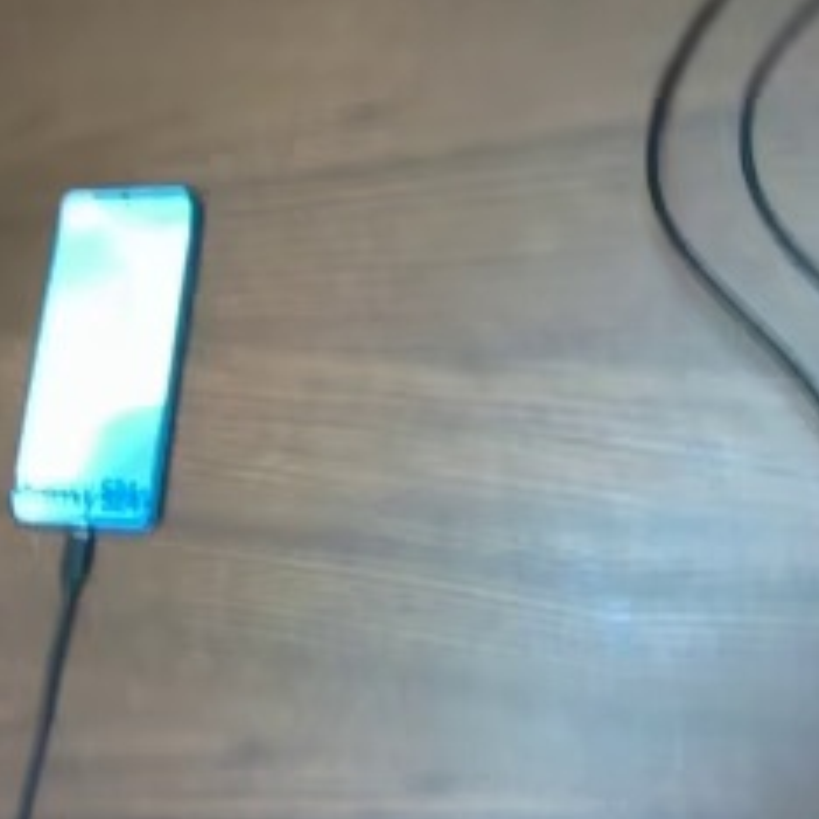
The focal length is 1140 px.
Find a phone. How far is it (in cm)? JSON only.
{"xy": [131, 229], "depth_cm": 54.4}
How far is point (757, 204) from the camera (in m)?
0.469
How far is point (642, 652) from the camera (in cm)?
43.0
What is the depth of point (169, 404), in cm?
51.4
